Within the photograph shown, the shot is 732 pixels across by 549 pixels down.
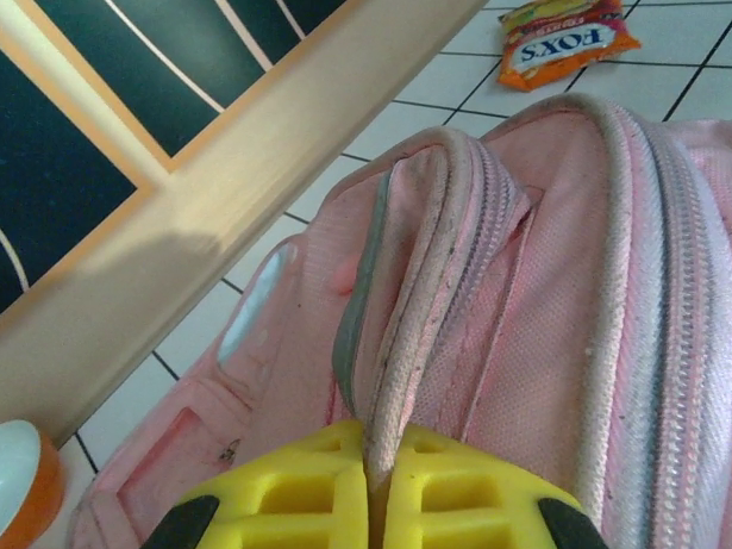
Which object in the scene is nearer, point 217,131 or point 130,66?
point 130,66

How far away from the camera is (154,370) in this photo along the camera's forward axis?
17.72 inches

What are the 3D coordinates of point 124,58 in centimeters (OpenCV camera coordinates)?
(-20.9, -18.7, 40.2)

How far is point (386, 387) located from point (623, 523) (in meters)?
0.047

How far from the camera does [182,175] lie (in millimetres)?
469

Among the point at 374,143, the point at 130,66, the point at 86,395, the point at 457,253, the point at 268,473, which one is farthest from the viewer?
the point at 374,143

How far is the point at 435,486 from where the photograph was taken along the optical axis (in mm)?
71

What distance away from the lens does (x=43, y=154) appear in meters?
0.384

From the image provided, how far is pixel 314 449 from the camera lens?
7.9cm

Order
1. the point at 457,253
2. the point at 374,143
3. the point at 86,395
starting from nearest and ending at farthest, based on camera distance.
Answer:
1. the point at 457,253
2. the point at 86,395
3. the point at 374,143

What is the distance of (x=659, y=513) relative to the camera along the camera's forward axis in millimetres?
81

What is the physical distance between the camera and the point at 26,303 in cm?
41.0

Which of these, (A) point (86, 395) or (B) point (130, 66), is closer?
(B) point (130, 66)

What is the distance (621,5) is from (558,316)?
1.767 ft

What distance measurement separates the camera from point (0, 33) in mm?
342

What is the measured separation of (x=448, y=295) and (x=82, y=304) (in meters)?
0.450

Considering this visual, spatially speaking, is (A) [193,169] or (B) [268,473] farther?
(A) [193,169]

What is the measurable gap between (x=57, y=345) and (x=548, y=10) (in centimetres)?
61.1

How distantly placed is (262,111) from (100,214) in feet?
0.643

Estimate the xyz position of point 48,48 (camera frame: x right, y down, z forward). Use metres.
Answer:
(-0.250, -0.178, 0.364)

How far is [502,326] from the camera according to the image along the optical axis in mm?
108

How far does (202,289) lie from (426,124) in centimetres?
30.5

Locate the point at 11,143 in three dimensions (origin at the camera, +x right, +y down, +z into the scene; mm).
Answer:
(-282, -104, 367)
